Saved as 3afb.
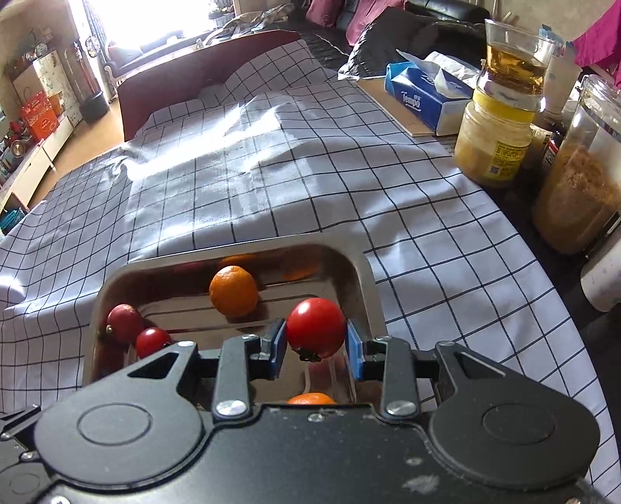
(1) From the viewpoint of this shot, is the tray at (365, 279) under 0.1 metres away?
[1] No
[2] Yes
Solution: 1
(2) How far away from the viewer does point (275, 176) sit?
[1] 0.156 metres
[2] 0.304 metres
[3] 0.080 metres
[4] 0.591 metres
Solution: 2
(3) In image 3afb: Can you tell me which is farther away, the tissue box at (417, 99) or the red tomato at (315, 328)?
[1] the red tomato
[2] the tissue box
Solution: 2
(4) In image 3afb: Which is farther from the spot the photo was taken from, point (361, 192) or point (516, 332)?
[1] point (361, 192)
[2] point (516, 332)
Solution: 1
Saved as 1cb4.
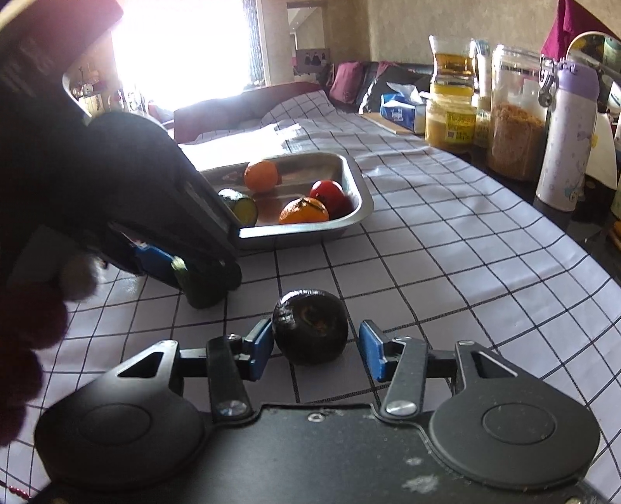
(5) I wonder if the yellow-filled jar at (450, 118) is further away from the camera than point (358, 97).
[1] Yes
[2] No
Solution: 2
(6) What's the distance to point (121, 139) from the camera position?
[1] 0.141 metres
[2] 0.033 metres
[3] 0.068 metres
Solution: 3
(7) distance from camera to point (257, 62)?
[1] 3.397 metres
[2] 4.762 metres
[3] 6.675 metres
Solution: 1
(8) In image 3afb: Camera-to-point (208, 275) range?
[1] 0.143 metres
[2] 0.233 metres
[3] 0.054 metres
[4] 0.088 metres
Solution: 2
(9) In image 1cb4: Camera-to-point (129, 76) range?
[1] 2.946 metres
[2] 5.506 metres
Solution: 1
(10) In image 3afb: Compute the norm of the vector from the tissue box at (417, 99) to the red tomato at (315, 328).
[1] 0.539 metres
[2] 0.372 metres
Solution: 2
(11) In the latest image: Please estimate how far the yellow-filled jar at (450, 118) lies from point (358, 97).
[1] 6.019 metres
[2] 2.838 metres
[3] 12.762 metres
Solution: 2
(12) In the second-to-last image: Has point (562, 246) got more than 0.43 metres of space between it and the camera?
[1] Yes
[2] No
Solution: 2
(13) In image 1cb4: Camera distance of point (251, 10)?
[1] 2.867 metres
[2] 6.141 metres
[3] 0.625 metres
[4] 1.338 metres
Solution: 1
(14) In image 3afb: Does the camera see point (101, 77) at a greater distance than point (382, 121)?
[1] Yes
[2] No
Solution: 1
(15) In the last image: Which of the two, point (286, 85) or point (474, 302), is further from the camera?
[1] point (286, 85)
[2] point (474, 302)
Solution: 1
